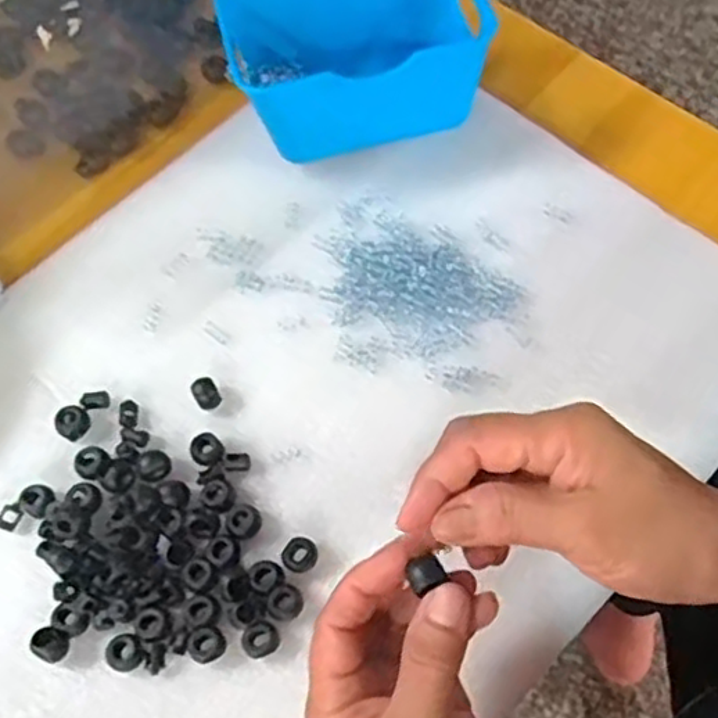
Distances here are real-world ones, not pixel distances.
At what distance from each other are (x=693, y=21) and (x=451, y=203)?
0.98 m

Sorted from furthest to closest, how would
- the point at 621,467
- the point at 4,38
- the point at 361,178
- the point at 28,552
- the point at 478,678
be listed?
the point at 4,38, the point at 361,178, the point at 28,552, the point at 478,678, the point at 621,467

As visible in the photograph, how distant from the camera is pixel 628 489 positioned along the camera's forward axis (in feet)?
0.93

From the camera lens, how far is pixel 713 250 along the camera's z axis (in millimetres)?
488

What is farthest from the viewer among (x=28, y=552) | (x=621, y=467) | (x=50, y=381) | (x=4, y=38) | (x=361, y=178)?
(x=4, y=38)

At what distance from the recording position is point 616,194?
1.668 feet

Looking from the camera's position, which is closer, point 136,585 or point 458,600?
point 458,600

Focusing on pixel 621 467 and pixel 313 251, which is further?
pixel 313 251

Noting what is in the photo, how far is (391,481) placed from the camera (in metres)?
0.43

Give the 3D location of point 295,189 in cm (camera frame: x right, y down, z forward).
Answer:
(-3.8, -10.3, 52.8)

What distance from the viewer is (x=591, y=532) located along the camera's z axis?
285mm

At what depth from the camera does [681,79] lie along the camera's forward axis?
1218 mm

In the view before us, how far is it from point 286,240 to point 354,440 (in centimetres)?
13.7

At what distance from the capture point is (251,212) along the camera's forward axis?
0.52 m

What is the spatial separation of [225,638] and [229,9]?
1.207 ft

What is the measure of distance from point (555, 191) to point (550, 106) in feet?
0.31

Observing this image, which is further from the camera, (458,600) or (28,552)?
(28,552)

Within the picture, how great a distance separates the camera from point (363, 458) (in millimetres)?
440

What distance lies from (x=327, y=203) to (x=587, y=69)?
0.691 feet

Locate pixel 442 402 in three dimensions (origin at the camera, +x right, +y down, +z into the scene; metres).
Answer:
(0.047, 0.025, 0.452)

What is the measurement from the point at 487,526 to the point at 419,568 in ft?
0.10

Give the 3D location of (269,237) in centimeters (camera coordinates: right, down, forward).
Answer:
(-5.3, -7.1, 51.2)

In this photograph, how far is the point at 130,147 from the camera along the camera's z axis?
0.56 meters
